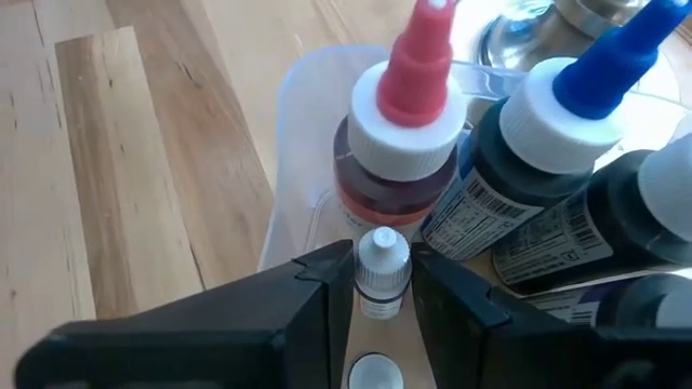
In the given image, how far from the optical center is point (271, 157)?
0.180 metres

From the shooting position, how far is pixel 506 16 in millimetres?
164

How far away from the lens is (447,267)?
8.5cm

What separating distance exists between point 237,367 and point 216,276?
0.427 ft

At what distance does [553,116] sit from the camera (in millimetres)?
79

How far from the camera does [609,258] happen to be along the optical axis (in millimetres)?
101

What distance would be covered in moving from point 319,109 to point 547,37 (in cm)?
11.2

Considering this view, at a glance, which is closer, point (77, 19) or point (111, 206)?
point (111, 206)

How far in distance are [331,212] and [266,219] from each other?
1.22 inches

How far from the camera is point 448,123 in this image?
81mm

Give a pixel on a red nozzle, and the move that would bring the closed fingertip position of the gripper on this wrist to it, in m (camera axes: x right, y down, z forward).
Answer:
[418,81], offset (0.003, -0.041, -0.039)

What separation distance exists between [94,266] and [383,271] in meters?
0.137

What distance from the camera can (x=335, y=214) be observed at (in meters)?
0.167

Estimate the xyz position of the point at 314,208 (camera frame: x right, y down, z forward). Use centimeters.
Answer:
(-1.9, 0.6, 17.0)

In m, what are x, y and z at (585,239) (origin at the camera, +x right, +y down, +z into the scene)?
(0.070, 0.013, 0.104)

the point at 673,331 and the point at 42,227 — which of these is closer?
the point at 673,331

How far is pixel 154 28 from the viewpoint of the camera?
0.210 metres

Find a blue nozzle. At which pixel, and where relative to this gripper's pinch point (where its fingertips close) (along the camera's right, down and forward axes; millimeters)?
(606, 78), offset (41, -42, -38)

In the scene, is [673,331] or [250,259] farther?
[250,259]
